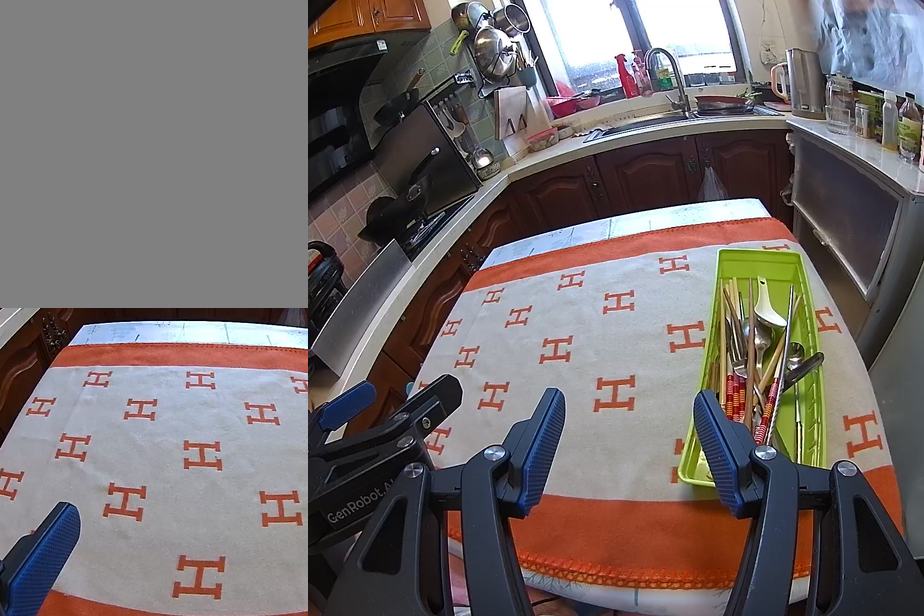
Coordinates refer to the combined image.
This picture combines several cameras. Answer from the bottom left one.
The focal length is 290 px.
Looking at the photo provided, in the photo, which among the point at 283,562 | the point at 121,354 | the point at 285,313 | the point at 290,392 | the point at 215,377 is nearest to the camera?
the point at 283,562

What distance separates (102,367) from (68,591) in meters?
0.372

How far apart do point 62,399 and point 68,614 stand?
32.5 cm

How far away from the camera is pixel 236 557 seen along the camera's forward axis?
0.269 meters

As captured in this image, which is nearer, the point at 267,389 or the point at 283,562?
the point at 283,562

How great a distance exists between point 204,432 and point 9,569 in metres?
0.322

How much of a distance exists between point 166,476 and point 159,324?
38.8 cm

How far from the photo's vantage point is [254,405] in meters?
0.391

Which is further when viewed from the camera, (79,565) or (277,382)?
(277,382)

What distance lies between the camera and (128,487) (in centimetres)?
33.6

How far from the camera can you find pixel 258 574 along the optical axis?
0.836ft

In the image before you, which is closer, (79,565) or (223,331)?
(79,565)

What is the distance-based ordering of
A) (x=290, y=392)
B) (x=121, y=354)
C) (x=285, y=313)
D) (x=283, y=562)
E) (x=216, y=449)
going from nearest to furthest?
(x=283, y=562) < (x=216, y=449) < (x=290, y=392) < (x=121, y=354) < (x=285, y=313)

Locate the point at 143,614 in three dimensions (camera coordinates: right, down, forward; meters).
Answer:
(-0.015, 0.147, 0.248)

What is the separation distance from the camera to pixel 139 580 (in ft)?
0.883

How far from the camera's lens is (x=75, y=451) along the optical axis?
378 millimetres

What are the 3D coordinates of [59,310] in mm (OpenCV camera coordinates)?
(-285, -414, 705)

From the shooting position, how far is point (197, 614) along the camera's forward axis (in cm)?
24.2

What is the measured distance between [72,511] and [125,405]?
0.323 meters

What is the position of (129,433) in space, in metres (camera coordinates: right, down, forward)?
(-0.033, -0.037, 0.386)

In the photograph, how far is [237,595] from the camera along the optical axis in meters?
0.246

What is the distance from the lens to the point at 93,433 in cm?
39.4

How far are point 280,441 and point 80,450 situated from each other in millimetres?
265
